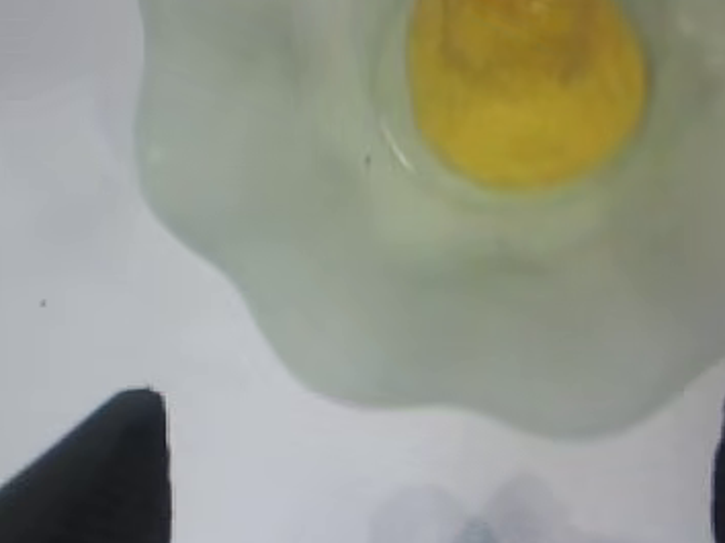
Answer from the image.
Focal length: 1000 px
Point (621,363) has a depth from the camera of 32 centimeters.
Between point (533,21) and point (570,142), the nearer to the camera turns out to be point (533,21).
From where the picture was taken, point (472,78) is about 25 centimeters away.
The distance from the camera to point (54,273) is 33 centimeters.
